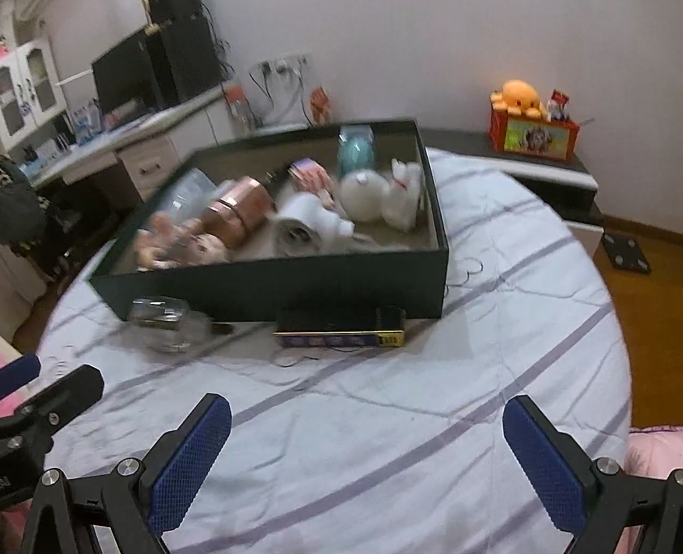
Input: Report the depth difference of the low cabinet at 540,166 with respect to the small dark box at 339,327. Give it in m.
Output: 0.758
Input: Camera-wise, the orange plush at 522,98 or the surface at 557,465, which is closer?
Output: surface at 557,465
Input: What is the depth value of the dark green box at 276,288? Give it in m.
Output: 0.194
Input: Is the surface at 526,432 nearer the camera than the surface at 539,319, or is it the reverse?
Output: surface at 526,432
